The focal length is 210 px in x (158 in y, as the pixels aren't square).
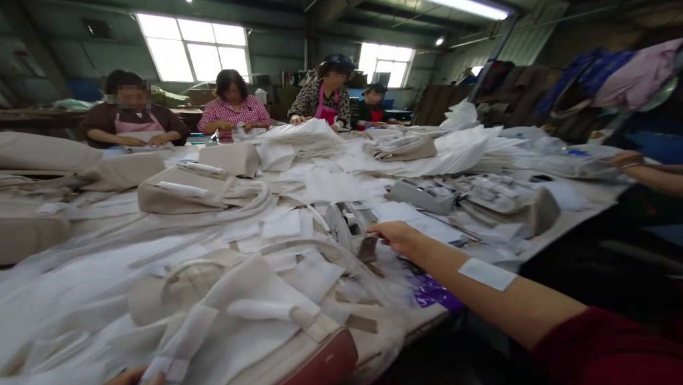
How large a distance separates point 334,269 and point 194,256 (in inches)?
13.35

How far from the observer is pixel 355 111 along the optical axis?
89.17 inches

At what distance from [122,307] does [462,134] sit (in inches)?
60.82

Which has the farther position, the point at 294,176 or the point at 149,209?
the point at 294,176

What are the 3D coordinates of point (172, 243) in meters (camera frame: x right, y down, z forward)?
(-0.445, 0.179, 0.488)

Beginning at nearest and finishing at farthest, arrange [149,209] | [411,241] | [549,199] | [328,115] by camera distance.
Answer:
[411,241]
[149,209]
[549,199]
[328,115]

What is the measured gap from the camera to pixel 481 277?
314mm

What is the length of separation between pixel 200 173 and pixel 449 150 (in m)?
1.094

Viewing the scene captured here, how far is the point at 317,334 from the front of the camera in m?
0.241

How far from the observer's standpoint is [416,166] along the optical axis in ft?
3.090

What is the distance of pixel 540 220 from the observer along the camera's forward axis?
2.414 feet

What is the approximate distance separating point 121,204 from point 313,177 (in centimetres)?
68.5

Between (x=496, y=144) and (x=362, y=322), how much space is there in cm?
121.8

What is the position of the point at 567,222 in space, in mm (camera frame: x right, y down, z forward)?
(783, 142, 849)

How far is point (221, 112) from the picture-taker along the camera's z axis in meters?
1.437

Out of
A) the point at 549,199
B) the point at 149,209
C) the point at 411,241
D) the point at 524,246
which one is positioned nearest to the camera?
the point at 411,241

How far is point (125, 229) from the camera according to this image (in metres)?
0.519

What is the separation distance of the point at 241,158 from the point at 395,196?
2.204 ft

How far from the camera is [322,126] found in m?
1.113

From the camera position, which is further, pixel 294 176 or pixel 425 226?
pixel 294 176

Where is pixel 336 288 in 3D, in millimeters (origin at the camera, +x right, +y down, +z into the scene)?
(-12, 264, 435)

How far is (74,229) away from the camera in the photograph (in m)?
0.482

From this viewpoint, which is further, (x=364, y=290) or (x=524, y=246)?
(x=524, y=246)
